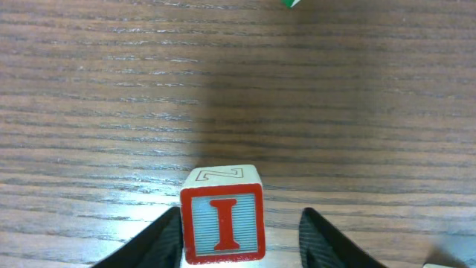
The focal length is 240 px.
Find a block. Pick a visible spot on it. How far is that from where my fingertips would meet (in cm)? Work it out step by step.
Where the fingertips would meet: pixel (237, 220), depth ≈ 9.5 cm
Block: pixel (222, 189), depth ≈ 8.4 cm
Ahead = object depth − fingertip depth = 8.4 − 9.5 = -1.1 cm
Right of the fingertips ≈ -0.5 cm
Down from the fingertips ≈ -1.5 cm
Distance = √(ahead² + right² + down²) = √((-1.1)² + (-0.5)² + (-1.5)²) = 1.9 cm
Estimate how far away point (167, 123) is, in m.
0.113
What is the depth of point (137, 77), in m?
0.110
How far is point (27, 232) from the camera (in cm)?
11.5
